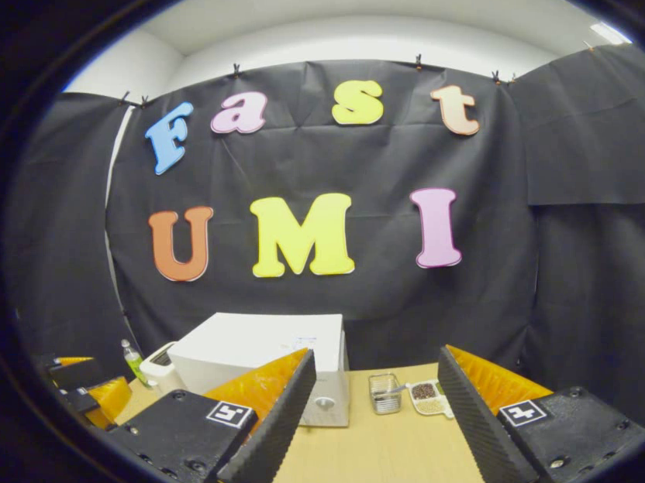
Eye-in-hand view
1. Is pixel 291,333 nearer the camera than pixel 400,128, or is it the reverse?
pixel 291,333
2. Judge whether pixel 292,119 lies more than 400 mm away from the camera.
yes
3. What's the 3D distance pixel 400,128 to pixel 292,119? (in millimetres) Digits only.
407
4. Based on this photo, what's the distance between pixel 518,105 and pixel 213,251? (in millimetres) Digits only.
1433
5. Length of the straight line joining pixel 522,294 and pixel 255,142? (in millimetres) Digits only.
1226
